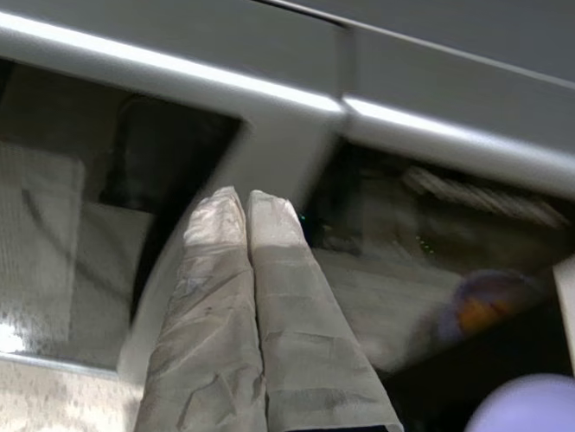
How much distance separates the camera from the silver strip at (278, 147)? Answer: around 6 inches
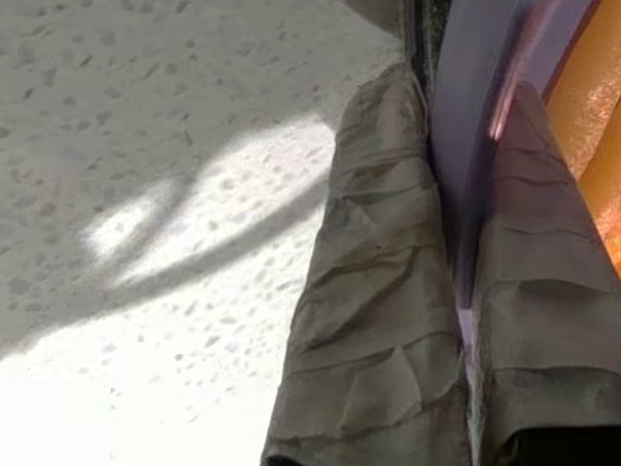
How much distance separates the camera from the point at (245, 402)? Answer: around 10 inches
